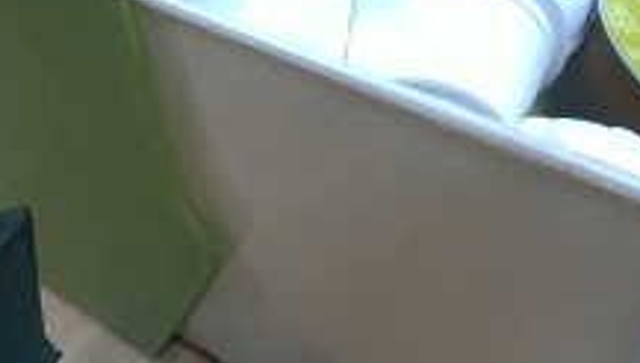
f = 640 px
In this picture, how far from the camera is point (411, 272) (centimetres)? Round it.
Somewhere near 9 centimetres.

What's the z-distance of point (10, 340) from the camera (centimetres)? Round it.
About 8 centimetres.

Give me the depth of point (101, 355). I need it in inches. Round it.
Its depth is about 7 inches.

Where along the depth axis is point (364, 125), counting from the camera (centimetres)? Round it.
It's 8 centimetres away.

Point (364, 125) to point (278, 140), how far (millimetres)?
About 14 millimetres, straight-line.

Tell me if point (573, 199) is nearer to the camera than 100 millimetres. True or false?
true

